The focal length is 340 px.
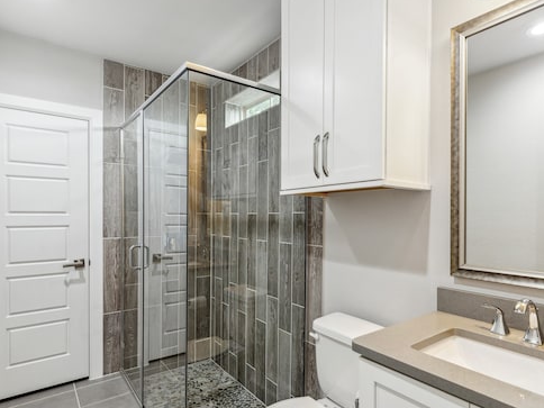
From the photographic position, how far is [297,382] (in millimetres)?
2023

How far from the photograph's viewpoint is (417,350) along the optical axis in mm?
995

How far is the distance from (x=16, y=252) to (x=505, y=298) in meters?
3.04

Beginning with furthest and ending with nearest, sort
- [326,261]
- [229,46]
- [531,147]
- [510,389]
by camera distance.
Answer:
[229,46], [326,261], [531,147], [510,389]

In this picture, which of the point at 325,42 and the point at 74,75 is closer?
the point at 325,42

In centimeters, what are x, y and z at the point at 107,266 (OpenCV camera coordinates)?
(-133, 52, 289)

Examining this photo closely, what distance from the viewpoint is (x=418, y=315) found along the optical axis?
140 centimetres

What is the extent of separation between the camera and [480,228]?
1.24m

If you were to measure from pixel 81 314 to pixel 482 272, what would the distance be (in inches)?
113

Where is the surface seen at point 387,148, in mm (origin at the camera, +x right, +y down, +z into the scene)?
(436, -206, 1244)

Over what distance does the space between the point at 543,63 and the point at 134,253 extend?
264 centimetres

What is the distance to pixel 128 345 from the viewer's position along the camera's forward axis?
2.81 m

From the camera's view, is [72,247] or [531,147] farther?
[72,247]

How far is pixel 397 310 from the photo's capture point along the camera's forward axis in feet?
4.92

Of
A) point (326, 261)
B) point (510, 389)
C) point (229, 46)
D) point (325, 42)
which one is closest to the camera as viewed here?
point (510, 389)

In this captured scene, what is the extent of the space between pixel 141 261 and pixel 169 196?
0.73 metres

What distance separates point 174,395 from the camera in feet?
6.20

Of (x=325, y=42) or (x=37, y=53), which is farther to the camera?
(x=37, y=53)

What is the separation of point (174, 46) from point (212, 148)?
48.4 inches

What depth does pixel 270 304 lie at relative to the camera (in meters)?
2.07

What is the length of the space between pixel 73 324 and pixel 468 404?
2906mm

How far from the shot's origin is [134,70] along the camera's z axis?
3047 millimetres

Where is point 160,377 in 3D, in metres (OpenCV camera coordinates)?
(-0.68, 1.07, 2.11)
